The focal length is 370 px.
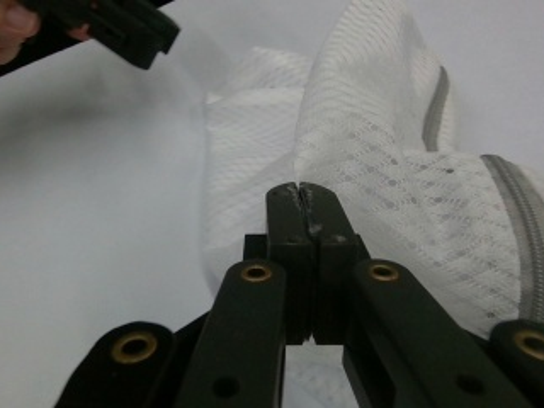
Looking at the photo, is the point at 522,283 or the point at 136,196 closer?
the point at 522,283

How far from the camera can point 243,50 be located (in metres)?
0.335

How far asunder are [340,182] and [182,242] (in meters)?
0.146

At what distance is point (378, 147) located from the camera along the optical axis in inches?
4.76

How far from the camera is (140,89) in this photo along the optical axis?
33.5 centimetres

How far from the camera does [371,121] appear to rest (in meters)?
0.127

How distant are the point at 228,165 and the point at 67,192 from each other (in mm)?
133

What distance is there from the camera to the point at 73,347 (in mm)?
210

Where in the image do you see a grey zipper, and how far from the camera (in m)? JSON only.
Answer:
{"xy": [527, 230], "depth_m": 0.103}

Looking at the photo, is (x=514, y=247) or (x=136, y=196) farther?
(x=136, y=196)

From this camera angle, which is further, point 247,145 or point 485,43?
point 485,43

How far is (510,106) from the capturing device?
24.8 centimetres

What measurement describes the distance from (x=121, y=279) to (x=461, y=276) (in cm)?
19.4

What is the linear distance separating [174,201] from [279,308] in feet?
0.670

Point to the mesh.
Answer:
(393, 196)

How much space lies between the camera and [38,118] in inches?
13.38

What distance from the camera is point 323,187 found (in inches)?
4.19

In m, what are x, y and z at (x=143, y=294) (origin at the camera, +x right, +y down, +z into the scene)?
(-0.076, 0.054, 0.221)

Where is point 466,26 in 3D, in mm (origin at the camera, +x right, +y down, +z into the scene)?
(162, -148, 303)
